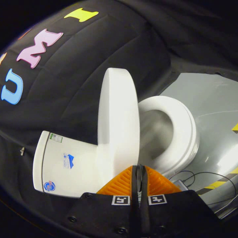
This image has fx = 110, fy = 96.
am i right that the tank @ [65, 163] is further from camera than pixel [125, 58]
no
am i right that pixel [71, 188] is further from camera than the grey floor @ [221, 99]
no
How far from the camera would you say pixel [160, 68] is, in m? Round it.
Its depth is about 0.77 m.
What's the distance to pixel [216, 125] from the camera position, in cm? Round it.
Its depth is about 41 cm.
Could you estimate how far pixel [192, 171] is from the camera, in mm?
Looks like 392 mm.
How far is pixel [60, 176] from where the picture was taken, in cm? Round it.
Around 30 cm.
